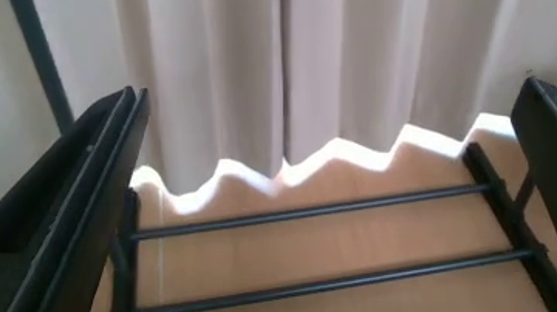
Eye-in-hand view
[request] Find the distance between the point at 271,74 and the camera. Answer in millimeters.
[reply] 903 mm.
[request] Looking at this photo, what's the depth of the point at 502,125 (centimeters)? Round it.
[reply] 120 cm.
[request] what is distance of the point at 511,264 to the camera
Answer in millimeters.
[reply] 950 mm.
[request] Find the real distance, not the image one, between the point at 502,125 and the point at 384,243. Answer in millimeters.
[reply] 453 mm.
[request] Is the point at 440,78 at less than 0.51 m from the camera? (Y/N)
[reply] N.
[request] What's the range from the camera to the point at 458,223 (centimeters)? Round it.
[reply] 102 cm.
